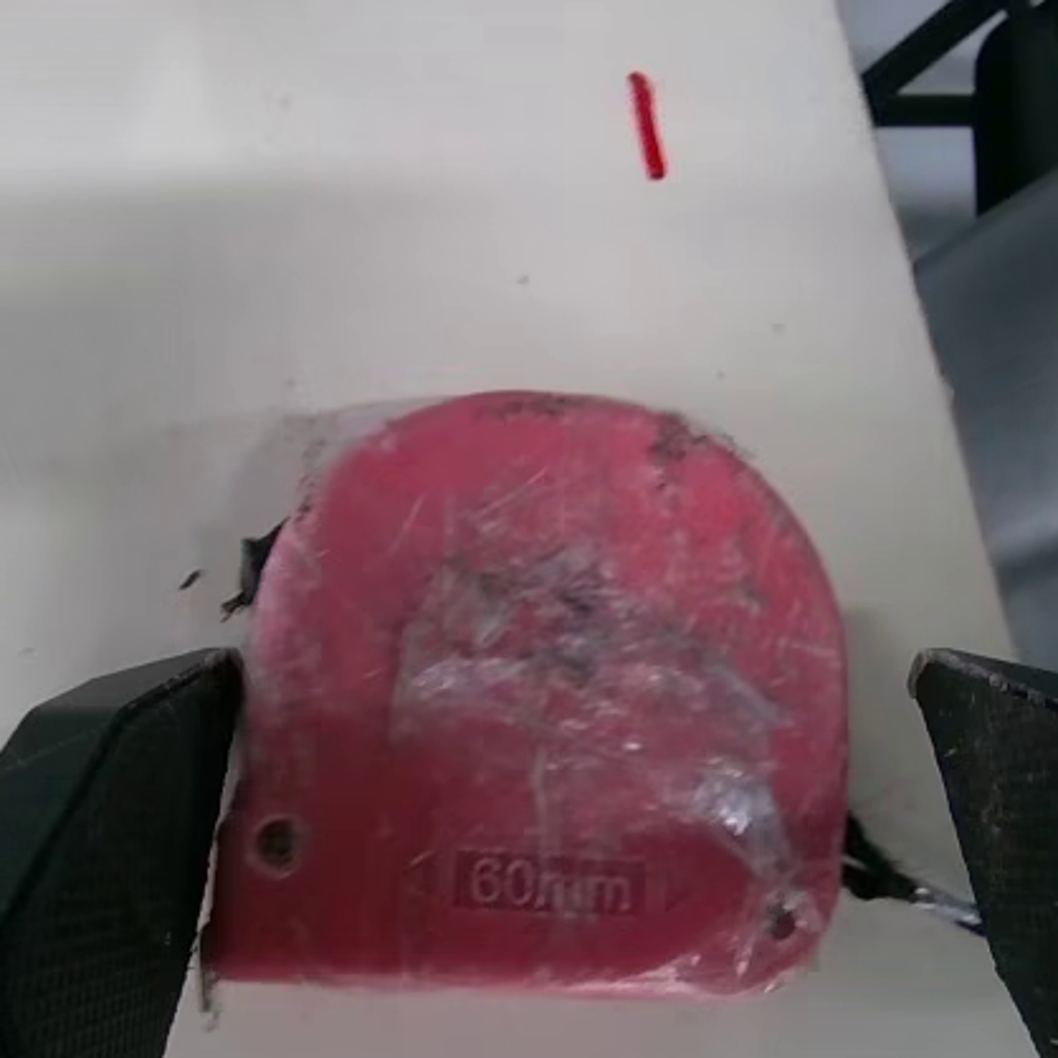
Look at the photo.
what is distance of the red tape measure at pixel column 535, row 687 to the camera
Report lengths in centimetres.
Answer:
That's 9 cm.
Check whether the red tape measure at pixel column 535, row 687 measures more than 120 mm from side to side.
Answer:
No.
